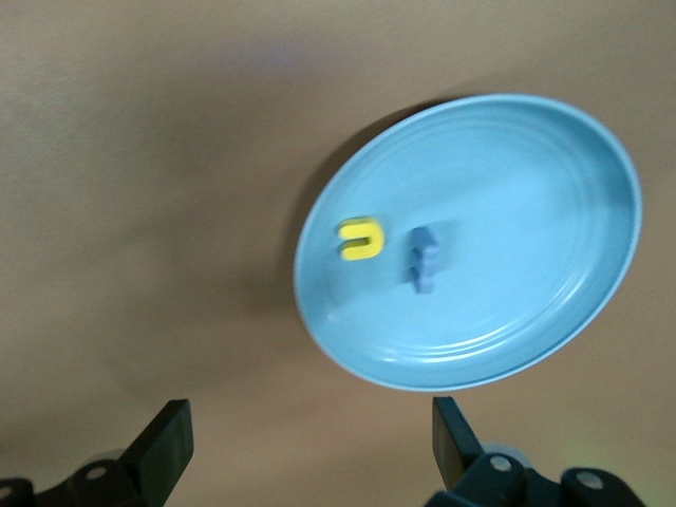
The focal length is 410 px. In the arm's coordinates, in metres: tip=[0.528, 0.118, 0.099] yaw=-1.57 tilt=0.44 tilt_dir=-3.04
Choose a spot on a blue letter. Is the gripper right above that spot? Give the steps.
Blue letter: at (423, 259)
Where the gripper would land: (312, 284)
Error right in the image ≈ 0.065 m
Error up in the image ≈ 0.008 m
Image right, in the arm's axes = (cos(yaw), sin(yaw)) = (cos(-1.57), sin(-1.57)) = (0.001, -1.000)
Image up, in the arm's axes = (-sin(yaw), cos(yaw)) = (1.000, 0.001)
Move = error right × image right + error up × image up = 0.065 × (0.001, -1.000) + 0.008 × (1.000, 0.001) = (0.008, -0.065) m
Goal = tip + move = (0.528, 0.118) + (0.008, -0.065) = (0.536, 0.053) m
Length of the move = √(0.008² + (-0.065)²) = 0.065 m
Lined up (within 0.02 m)? 0.065 ≥ 0.02, so no
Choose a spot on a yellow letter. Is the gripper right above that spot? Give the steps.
Yellow letter: at (359, 240)
Where the gripper would land: (312, 284)
Error right in the image ≈ 0.028 m
Error up in the image ≈ 0.018 m
Image right, in the arm's axes = (cos(yaw), sin(yaw)) = (cos(-1.57), sin(-1.57)) = (0.001, -1.000)
Image up, in the arm's axes = (-sin(yaw), cos(yaw)) = (1.000, 0.001)
Move = error right × image right + error up × image up = 0.028 × (0.001, -1.000) + 0.018 × (1.000, 0.001) = (0.018, -0.028) m
Goal = tip + move = (0.528, 0.118) + (0.018, -0.028) = (0.546, 0.090) m
Length of the move = √(0.018² + (-0.028)²) = 0.033 m
Lined up (within 0.02 m)? 0.033 ≥ 0.02, so no
